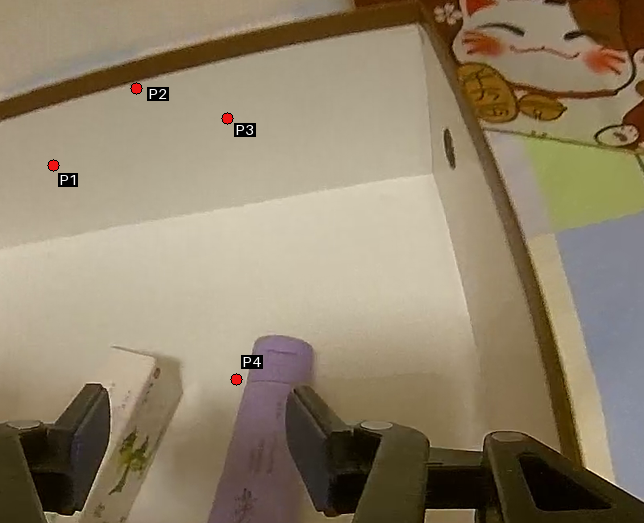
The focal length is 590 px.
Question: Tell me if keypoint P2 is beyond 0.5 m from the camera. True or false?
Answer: false

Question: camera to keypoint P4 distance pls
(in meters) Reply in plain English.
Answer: It's roughly 0.300 m from the lens.

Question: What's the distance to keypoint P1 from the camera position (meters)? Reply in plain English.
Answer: About 0.326 m.

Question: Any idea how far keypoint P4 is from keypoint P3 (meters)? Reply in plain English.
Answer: They're about 0.138 m apart.

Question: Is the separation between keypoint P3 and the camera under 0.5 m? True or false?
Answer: true

